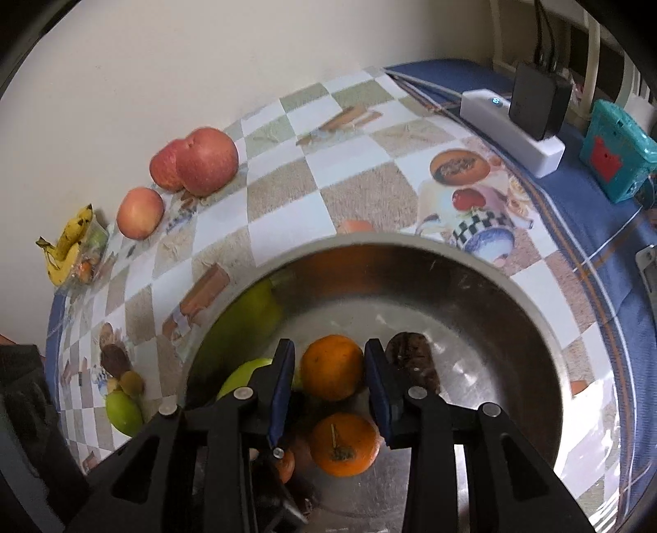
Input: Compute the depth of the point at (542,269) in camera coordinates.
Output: 4.9 inches
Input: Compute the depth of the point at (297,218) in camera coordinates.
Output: 7.5 inches
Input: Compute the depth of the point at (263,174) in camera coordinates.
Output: 9.3 inches
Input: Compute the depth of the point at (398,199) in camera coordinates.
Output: 6.7 inches
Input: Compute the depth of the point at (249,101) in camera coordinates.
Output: 11.9 inches
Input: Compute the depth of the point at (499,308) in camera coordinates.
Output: 4.3 inches
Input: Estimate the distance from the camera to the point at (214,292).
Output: 7.6 inches
